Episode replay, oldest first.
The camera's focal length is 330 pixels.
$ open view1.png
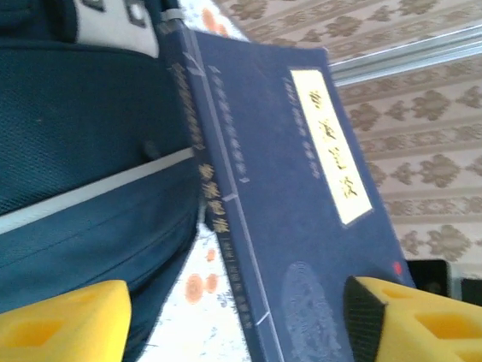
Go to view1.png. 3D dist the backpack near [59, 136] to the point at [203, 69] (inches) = 5.6
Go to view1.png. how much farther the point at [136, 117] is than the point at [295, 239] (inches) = 5.3
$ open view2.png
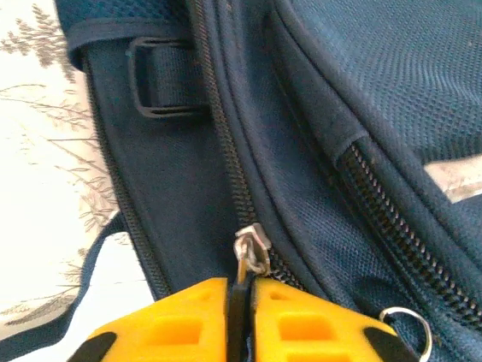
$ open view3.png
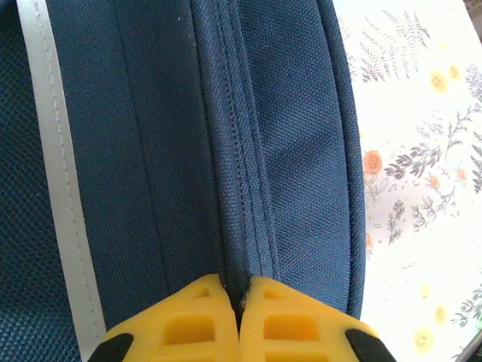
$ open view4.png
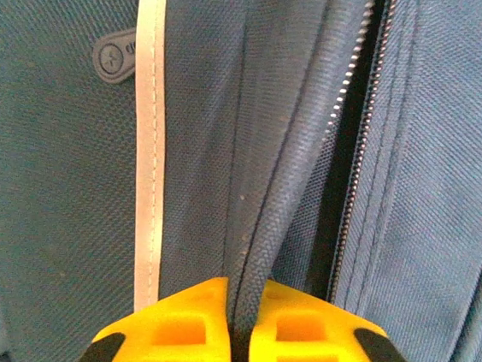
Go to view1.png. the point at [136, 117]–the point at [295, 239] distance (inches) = 7.7
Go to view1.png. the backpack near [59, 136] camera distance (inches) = 8.7
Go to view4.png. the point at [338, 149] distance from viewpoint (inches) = 3.8
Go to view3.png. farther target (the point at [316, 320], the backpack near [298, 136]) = backpack near [298, 136]
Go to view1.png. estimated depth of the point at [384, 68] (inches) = 29.4
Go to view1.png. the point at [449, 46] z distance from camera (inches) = 26.8
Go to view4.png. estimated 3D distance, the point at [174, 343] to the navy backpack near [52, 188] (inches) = 4.0
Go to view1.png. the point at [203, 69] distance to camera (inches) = 5.1
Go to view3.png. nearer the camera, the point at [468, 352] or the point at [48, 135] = point at [48, 135]
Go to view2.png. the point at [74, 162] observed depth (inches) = 6.8
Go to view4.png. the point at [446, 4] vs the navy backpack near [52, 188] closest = point at [446, 4]
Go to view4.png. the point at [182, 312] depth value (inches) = 2.8
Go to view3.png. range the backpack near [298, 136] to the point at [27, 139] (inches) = 3.8
